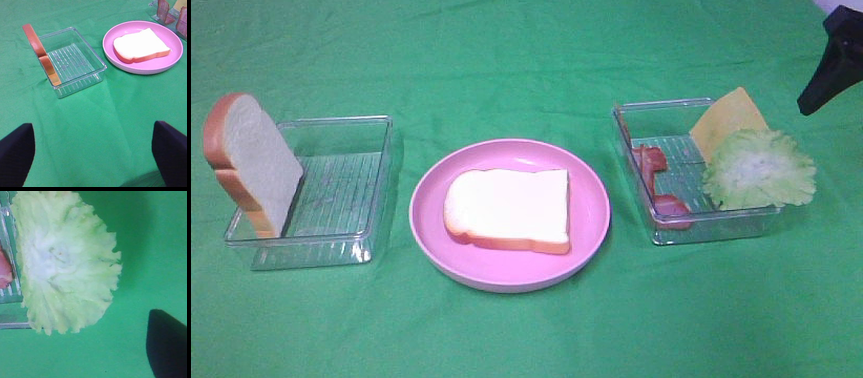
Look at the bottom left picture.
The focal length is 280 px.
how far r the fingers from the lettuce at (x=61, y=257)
About 0.090 m.
